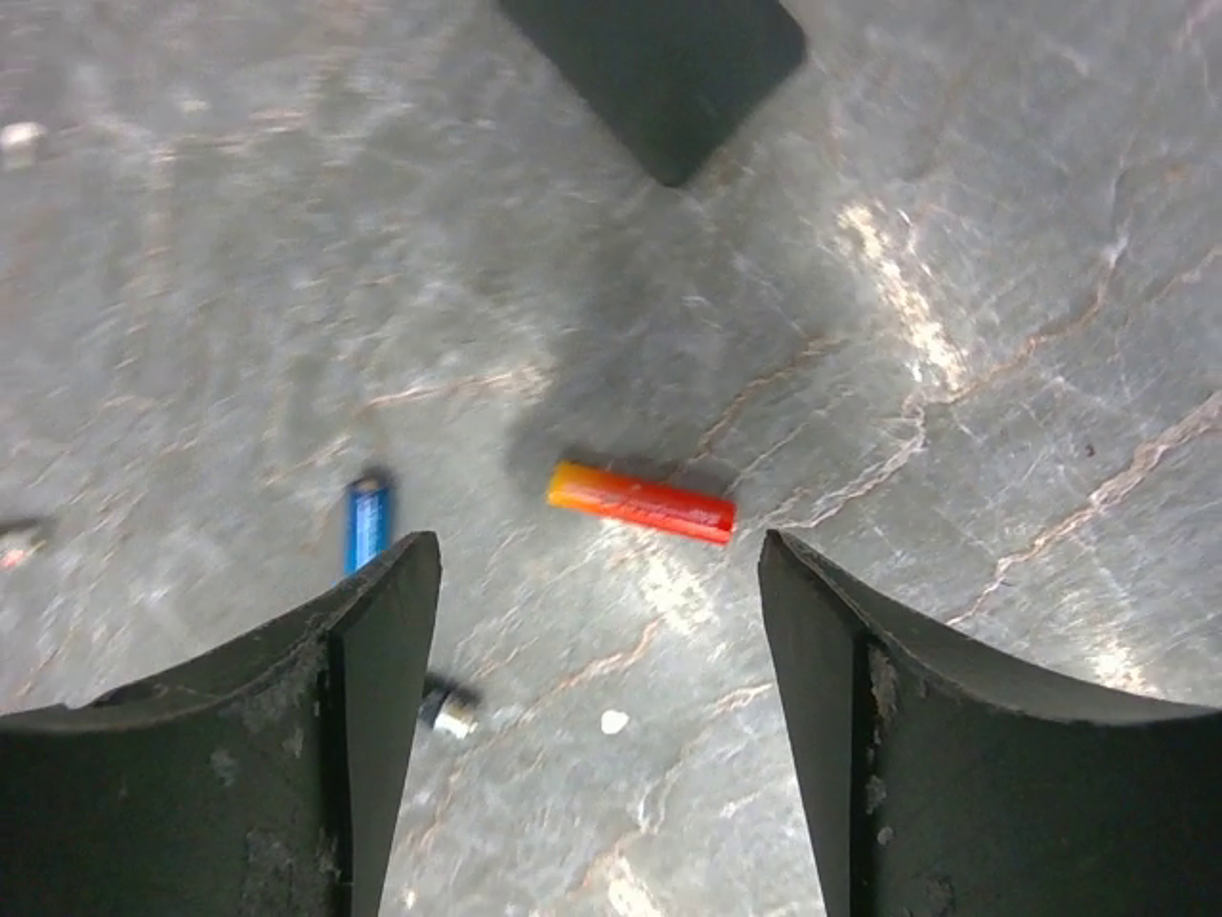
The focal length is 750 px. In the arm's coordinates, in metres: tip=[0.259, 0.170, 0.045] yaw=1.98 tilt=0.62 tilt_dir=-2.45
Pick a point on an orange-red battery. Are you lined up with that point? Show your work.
Orange-red battery: at (583, 488)
Spot straight below the gripper: (614, 514)
Error right in the image ≈ -0.007 m
Error up in the image ≈ 0.005 m
Image right, in the arm's axes = (cos(yaw), sin(yaw)) = (cos(1.98), sin(1.98)) = (-0.398, 0.917)
Image up, in the arm's axes = (-sin(yaw), cos(yaw)) = (-0.917, -0.398)
Move = error right · image right + error up · image up = -0.007 · (-0.398, 0.917) + 0.005 · (-0.917, -0.398) = (-0.002, -0.008) m
Target = tip + move = (0.259, 0.170) + (-0.002, -0.008) = (0.257, 0.162) m
Distance to move = √((-0.002)² + (-0.008)²) = 0.008 m
Lined up (within 0.02 m)? 0.008 < 0.02, so yes
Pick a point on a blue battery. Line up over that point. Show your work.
Blue battery: at (371, 507)
Spot straight below the gripper: (614, 514)
Error right in the image ≈ -0.060 m
Error up in the image ≈ -0.002 m
Image right, in the arm's axes = (cos(yaw), sin(yaw)) = (cos(1.98), sin(1.98)) = (-0.398, 0.917)
Image up, in the arm's axes = (-sin(yaw), cos(yaw)) = (-0.917, -0.398)
Move = error right · image right + error up · image up = -0.060 · (-0.398, 0.917) + (-0.002) · (-0.917, -0.398) = (0.026, -0.054) m
Target = tip + move = (0.259, 0.170) + (0.026, -0.054) = (0.285, 0.116) m
Distance to move = √(0.026² + (-0.054)²) = 0.060 m
Lined up before the move (within 0.02 m)? 0.060 ≥ 0.02, so no
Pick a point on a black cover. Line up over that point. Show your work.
Black cover: at (673, 71)
Spot straight below the gripper: (614, 514)
Error right in the image ≈ 0.011 m
Error up in the image ≈ 0.090 m
Image right, in the arm's axes = (cos(yaw), sin(yaw)) = (cos(1.98), sin(1.98)) = (-0.398, 0.917)
Image up, in the arm's axes = (-sin(yaw), cos(yaw)) = (-0.917, -0.398)
Move = error right · image right + error up · image up = 0.011 · (-0.398, 0.917) + 0.090 · (-0.917, -0.398) = (-0.087, -0.026) m
Target = tip + move = (0.259, 0.170) + (-0.087, -0.026) = (0.172, 0.144) m
Distance to move = √((-0.087)² + (-0.026)²) = 0.091 m
Lined up before the move (within 0.02 m)? 0.091 ≥ 0.02, so no
